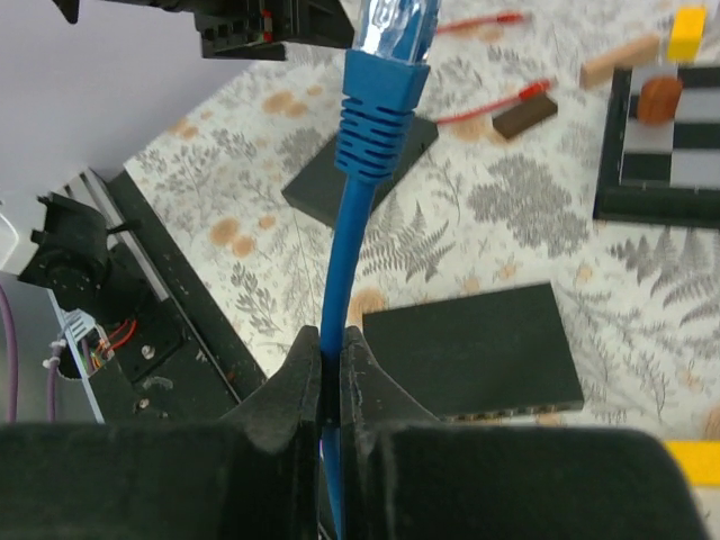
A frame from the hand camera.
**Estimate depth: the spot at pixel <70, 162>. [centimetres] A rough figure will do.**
roughly 71 cm

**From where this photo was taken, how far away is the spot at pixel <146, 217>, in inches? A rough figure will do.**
roughly 25 in

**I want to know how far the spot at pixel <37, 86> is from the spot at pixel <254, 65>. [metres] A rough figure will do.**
roughly 0.30 m

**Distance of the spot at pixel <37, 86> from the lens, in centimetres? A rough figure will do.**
roughly 63 cm

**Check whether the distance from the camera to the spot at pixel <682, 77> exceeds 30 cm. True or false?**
true

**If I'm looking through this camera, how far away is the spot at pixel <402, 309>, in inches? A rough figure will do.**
roughly 17 in

